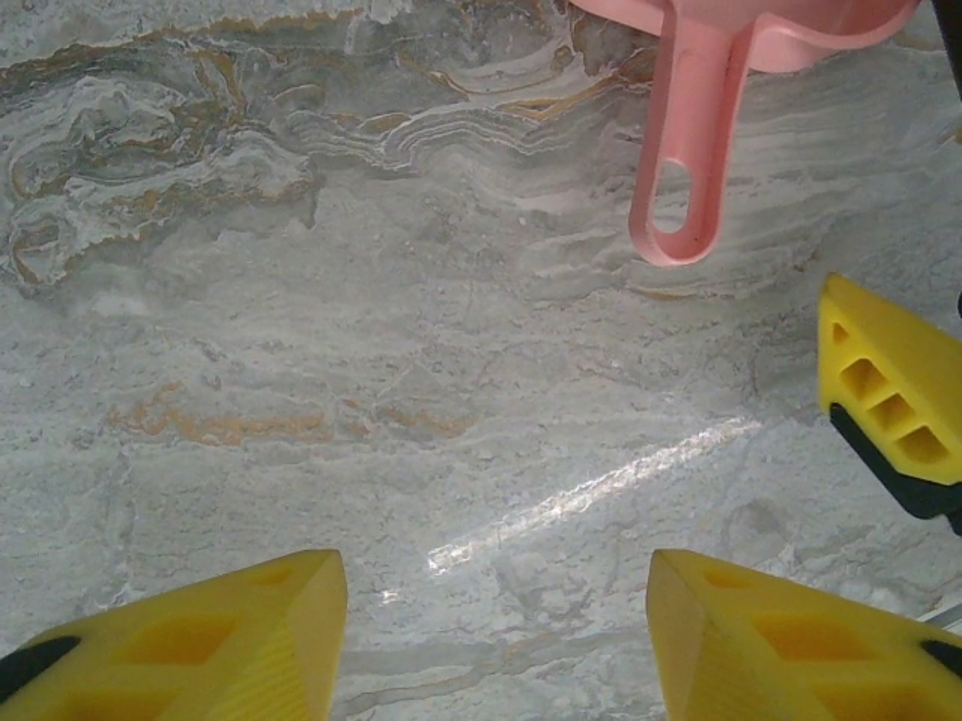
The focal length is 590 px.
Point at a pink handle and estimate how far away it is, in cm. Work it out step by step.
Position in the image: (702, 60)
Endpoints: (644, 130), (730, 145)
Apparent size = √((730 − 644)² + (145 − 130)²) = 87 px
Real size ≈ 2.6 cm
Depth = focal length × real size ÷ apparent size = 590 × 2.6 ÷ 87 = 17.6 cm
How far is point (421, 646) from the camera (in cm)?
22.6
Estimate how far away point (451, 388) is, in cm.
21.4
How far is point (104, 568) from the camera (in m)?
0.205
